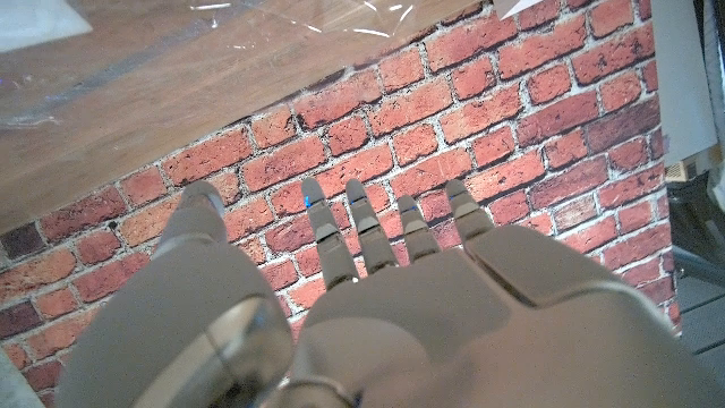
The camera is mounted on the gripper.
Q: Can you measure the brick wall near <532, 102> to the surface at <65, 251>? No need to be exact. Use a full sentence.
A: The Euclidean distance from the brick wall near <532, 102> to the surface at <65, 251> measures 104cm.
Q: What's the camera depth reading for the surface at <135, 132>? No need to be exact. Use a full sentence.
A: The estimated depth of the surface at <135, 132> from the camera is 38cm.
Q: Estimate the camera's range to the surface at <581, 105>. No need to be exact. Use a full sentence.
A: From the viewpoint of this photo, the surface at <581, 105> is 53cm away.
